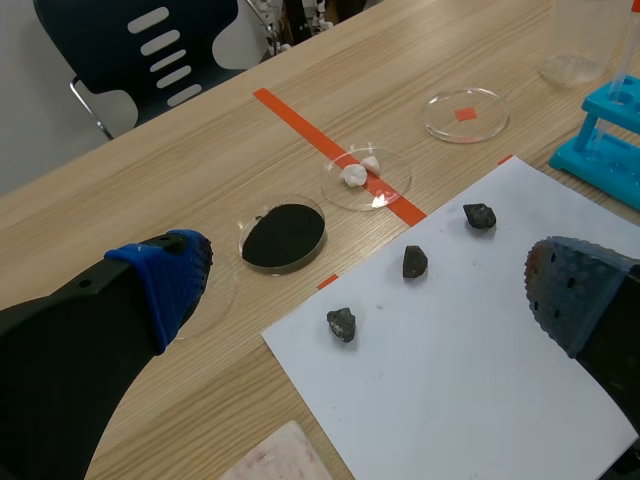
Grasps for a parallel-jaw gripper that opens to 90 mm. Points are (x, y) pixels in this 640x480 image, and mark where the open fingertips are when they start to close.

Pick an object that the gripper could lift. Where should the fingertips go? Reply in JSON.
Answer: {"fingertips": [[391, 263], [440, 267]]}

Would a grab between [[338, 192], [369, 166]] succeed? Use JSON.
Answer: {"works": false, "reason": "blocked"}

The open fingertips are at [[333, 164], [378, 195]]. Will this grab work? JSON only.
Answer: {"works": true}

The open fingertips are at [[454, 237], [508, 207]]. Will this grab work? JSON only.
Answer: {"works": true}

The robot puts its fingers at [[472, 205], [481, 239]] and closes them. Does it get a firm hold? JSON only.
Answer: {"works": true}

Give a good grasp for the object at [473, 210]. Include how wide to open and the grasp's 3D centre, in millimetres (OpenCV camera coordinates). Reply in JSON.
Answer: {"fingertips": [[475, 201], [483, 243]], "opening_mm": 48, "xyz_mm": [136, -22, 343]}

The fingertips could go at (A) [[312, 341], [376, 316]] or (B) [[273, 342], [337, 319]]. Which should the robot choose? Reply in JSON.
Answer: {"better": "A", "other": "finger_hits_object"}

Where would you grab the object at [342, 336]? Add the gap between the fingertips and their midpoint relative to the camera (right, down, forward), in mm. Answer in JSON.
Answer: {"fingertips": [[318, 335], [369, 322]], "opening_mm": 41, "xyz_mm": [16, 63, 305]}

